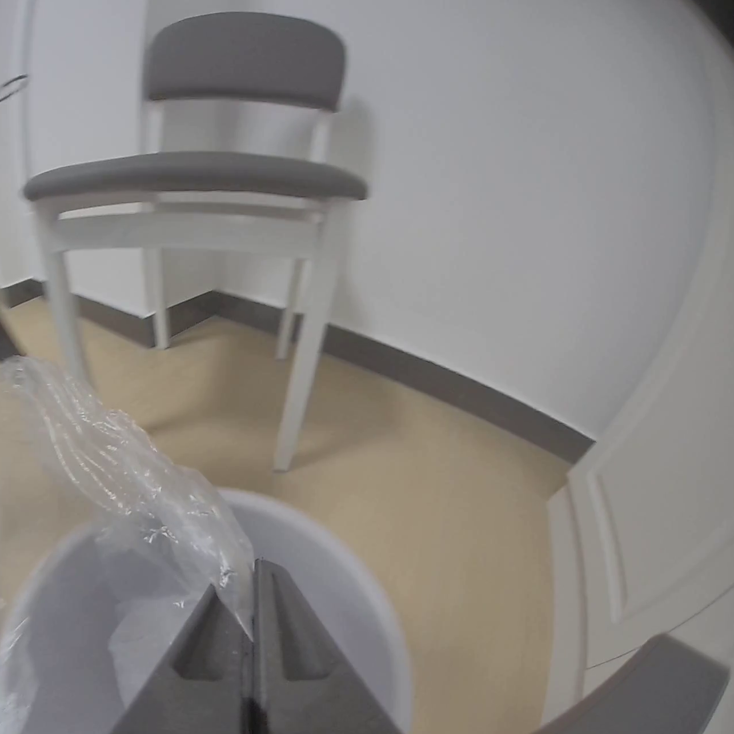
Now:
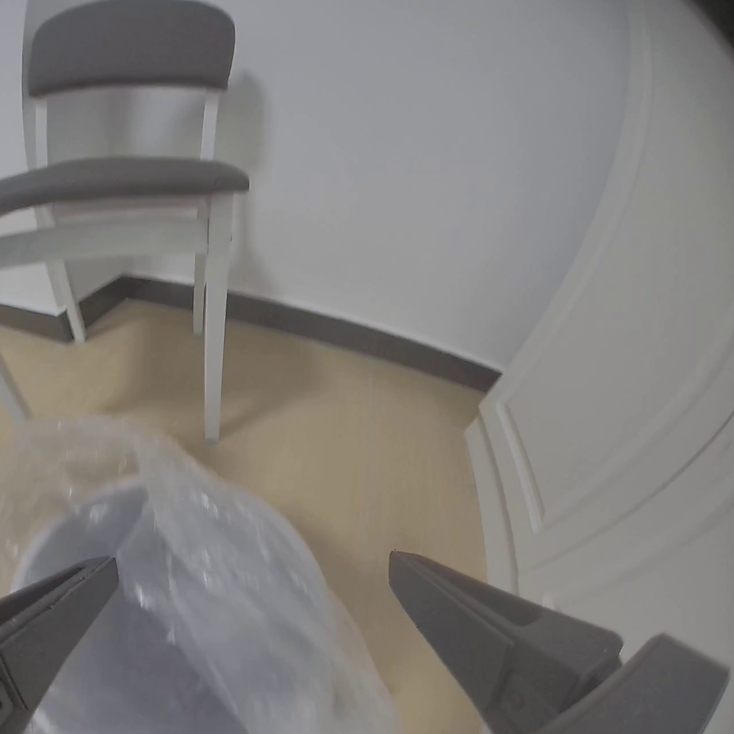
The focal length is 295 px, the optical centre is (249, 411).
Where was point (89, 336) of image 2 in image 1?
[172, 344]
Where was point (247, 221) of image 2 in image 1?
[347, 247]
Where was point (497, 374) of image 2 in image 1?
[590, 442]
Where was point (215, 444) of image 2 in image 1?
[283, 474]
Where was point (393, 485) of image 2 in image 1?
[468, 551]
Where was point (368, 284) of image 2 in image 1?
[464, 328]
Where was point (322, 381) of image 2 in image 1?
[404, 426]
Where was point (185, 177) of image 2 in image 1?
[303, 176]
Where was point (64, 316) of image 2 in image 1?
[151, 320]
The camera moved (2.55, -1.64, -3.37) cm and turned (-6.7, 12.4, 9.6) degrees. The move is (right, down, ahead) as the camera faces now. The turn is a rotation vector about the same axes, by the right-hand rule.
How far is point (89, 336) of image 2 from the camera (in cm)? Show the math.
In image 1: (172, 344)
Lens distortion: too large to triangulate
Depth ≈ 76.4 cm
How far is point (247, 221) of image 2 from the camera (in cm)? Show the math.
In image 1: (347, 247)
Lens distortion: too large to triangulate
Depth ≈ 65.3 cm
